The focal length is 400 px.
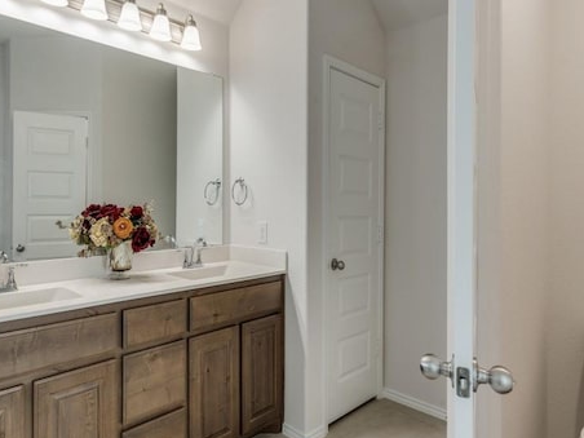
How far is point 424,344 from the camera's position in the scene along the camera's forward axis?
8.99 feet

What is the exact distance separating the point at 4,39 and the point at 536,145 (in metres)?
2.41

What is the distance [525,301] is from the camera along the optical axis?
1.74m

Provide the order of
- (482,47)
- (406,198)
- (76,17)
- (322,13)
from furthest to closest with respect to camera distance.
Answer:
1. (406,198)
2. (322,13)
3. (76,17)
4. (482,47)

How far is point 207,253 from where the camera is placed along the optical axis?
2536mm

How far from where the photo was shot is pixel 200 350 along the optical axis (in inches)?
75.4

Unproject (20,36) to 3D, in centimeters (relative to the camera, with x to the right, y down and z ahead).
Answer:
(-126, -84, 175)

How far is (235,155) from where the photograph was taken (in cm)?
263

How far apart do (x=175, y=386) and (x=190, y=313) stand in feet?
1.09

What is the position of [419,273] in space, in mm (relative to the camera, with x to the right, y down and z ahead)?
(827, 358, 2760)

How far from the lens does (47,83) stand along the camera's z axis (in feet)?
6.15

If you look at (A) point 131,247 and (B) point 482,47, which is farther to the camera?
(A) point 131,247

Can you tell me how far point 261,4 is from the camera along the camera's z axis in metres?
2.46

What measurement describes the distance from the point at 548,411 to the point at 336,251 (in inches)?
51.2

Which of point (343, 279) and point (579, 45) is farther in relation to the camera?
point (343, 279)

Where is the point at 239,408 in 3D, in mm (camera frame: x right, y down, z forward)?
(-282, 1000, 2113)

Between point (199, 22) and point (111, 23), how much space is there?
0.59m

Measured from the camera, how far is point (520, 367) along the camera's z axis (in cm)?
169

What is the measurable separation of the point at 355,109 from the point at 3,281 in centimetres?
215

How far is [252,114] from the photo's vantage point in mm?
2529

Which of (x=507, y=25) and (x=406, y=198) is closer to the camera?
(x=507, y=25)

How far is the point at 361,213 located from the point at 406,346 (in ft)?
3.17

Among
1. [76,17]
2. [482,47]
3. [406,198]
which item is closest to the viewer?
[482,47]
